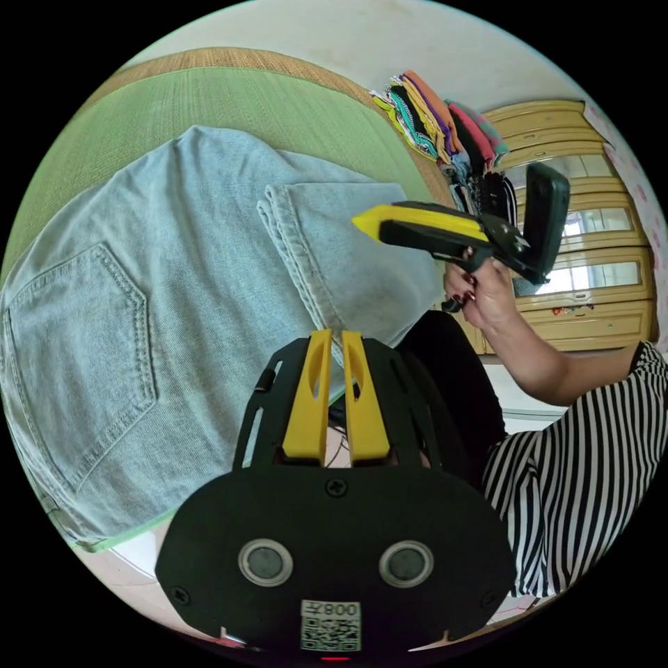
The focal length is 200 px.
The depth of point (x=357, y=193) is 8.0 inches.
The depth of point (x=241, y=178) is 4.8 inches.
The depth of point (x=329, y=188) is 7.0 inches.
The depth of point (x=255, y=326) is 5.2 inches.
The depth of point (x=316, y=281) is 6.1 inches.
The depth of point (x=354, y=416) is 2.9 inches.
